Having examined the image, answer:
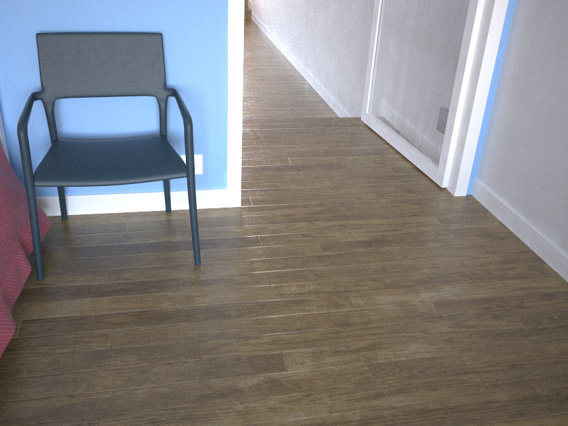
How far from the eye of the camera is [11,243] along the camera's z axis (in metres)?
1.69

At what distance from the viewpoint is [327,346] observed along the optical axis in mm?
1638

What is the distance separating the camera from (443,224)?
2324mm

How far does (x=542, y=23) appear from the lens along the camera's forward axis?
2.09m

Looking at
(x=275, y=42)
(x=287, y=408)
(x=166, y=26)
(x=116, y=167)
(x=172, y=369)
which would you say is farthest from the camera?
(x=275, y=42)

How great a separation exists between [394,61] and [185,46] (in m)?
1.29

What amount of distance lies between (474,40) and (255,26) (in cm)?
538

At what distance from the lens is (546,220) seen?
83.1 inches

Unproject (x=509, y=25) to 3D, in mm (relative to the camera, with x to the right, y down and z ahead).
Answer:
(849, -706, 2271)

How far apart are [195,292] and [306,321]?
36 cm

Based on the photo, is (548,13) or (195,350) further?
(548,13)

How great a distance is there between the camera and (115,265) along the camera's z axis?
195cm

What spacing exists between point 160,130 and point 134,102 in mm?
142

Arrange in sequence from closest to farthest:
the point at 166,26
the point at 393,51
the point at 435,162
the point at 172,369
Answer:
the point at 172,369, the point at 166,26, the point at 435,162, the point at 393,51

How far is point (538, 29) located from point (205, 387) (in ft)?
5.43

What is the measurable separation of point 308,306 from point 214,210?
70 cm

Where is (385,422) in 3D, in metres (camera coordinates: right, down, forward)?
(0.24, 0.50, 1.40)

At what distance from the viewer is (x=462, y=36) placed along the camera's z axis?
94.5 inches

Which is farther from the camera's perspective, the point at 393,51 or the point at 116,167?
the point at 393,51

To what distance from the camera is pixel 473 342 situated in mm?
1690

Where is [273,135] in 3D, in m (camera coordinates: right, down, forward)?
(-0.05, -0.40, 3.12)

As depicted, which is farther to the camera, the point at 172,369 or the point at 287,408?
the point at 172,369

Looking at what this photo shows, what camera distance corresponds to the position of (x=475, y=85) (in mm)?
2361
